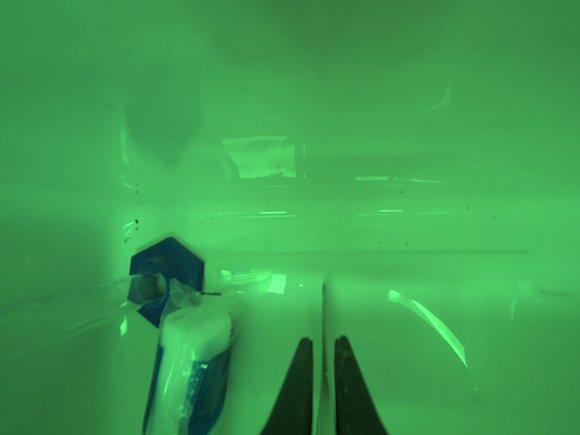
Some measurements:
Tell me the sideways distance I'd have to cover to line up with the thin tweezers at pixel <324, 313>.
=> Right by 0.1 inches
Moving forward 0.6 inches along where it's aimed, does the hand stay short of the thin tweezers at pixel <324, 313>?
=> Yes
